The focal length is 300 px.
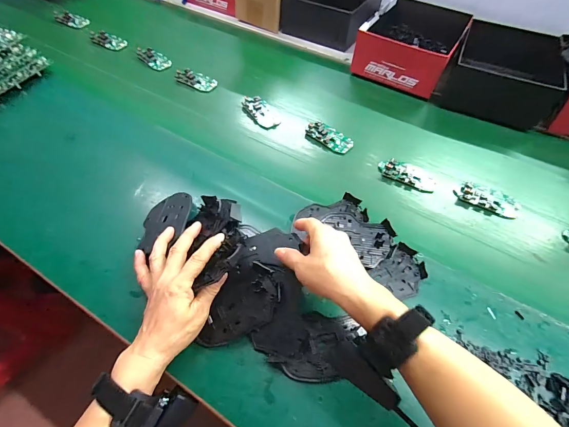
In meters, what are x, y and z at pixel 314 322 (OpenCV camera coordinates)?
(0.037, 0.135, 0.373)

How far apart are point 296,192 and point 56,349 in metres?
1.070

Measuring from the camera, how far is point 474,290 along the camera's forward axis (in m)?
0.397

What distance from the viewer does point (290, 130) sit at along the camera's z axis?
57.4 centimetres

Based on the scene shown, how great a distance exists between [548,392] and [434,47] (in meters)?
0.725

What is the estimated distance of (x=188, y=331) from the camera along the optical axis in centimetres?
32.9

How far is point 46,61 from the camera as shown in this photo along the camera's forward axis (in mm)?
627

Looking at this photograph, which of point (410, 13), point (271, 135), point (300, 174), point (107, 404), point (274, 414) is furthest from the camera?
point (410, 13)

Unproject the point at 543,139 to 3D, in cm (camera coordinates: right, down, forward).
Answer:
(50.8, -14.5, 58.6)

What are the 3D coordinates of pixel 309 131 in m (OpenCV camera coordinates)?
(0.047, -0.152, 0.559)

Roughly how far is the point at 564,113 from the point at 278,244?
1.893ft

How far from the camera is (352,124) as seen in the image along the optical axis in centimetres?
60.2

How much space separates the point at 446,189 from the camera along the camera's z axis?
497mm

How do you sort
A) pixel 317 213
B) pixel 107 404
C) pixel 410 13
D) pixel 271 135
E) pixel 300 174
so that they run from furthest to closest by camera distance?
pixel 410 13 → pixel 271 135 → pixel 300 174 → pixel 317 213 → pixel 107 404

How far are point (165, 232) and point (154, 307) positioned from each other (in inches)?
3.93

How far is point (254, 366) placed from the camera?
0.345m

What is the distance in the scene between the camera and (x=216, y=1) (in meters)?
0.812

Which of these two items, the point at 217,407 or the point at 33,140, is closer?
the point at 217,407

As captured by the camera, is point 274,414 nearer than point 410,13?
Yes

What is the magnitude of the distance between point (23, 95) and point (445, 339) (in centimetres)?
80.1

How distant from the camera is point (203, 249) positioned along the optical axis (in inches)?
14.23

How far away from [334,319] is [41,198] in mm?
608

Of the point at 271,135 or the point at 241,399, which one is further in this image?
the point at 271,135
